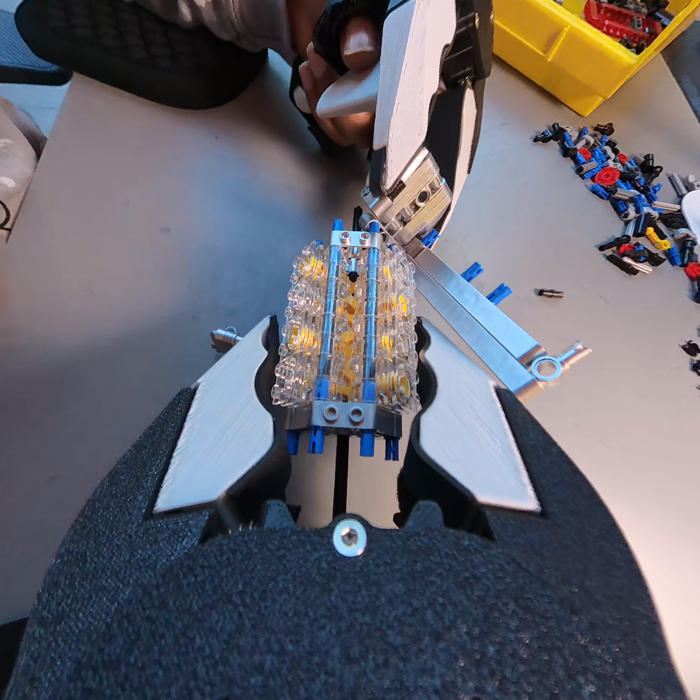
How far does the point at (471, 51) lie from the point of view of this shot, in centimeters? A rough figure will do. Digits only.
15
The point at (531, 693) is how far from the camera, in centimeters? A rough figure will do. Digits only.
4
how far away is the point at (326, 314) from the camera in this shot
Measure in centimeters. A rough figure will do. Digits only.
11
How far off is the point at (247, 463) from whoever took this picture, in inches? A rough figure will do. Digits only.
3
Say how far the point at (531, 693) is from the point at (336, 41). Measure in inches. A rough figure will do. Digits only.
8
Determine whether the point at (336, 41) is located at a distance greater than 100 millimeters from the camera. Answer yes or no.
Yes.
